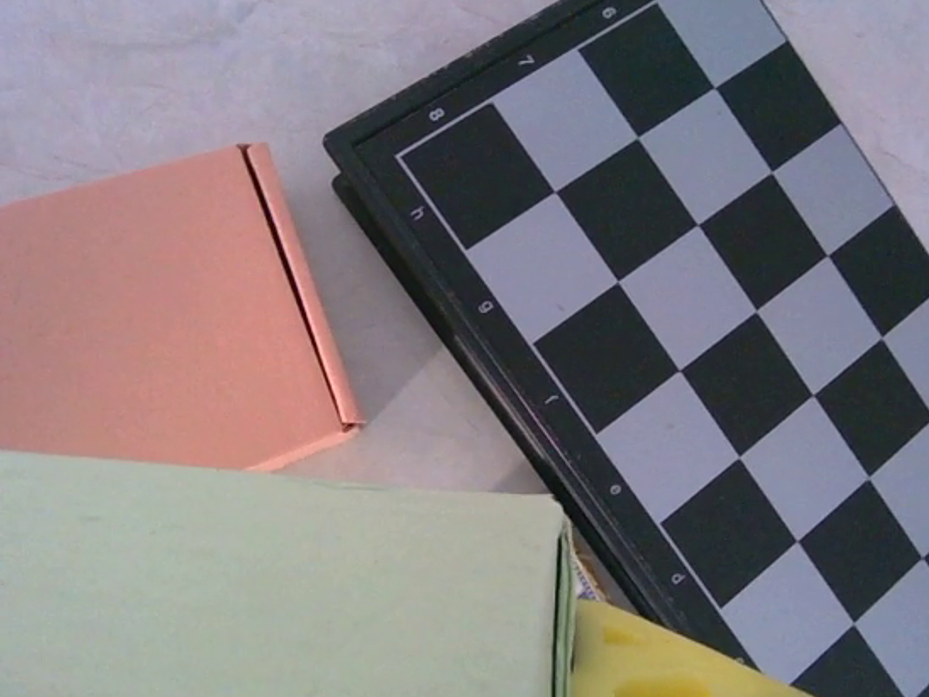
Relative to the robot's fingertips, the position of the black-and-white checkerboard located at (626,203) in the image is higher.
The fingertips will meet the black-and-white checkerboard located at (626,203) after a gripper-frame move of 0.032 m right, 0.025 m up and 0.183 m forward.
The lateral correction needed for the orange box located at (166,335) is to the left.
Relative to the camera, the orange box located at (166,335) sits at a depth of 0.209 m.
